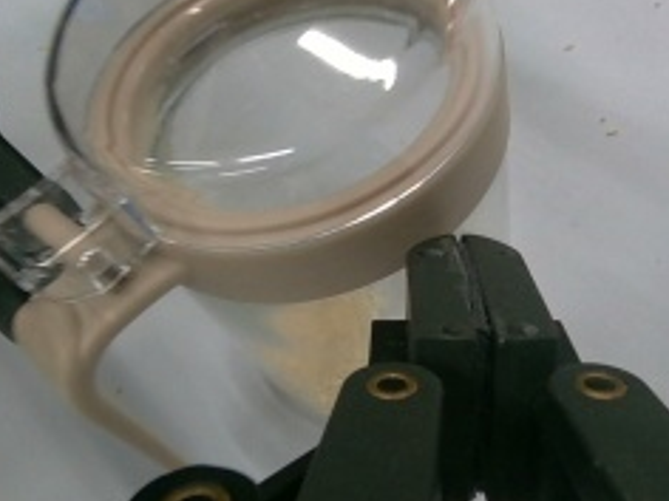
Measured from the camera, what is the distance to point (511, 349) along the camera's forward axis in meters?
0.073

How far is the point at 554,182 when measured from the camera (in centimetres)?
18.6

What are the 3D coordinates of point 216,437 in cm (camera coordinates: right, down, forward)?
(-3.2, 5.2, 17.3)

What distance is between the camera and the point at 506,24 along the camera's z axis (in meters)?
0.231

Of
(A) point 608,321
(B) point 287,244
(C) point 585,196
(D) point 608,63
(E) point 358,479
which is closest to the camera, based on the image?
(E) point 358,479

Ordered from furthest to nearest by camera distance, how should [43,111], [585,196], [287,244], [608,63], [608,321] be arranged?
[43,111] → [608,63] → [585,196] → [608,321] → [287,244]

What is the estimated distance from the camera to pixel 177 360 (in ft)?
0.626

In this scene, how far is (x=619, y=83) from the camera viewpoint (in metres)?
0.200

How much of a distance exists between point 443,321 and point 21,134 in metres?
0.251

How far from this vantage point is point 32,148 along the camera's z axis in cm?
26.8

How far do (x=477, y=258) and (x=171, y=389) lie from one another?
0.121 metres

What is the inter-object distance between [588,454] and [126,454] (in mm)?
151

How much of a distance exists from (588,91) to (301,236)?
14.5 cm

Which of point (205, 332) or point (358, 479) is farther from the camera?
point (205, 332)

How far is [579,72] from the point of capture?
207 millimetres

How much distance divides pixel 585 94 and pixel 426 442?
0.577ft

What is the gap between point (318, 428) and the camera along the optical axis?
0.544ft

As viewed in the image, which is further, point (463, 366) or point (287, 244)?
point (287, 244)

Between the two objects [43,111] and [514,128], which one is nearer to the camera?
[514,128]

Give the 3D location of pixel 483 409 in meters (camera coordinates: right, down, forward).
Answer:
(0.019, 0.020, 0.077)

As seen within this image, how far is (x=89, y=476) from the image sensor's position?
0.585 feet

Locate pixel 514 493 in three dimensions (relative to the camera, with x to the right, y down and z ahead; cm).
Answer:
(2.3, 3.1, 7.7)
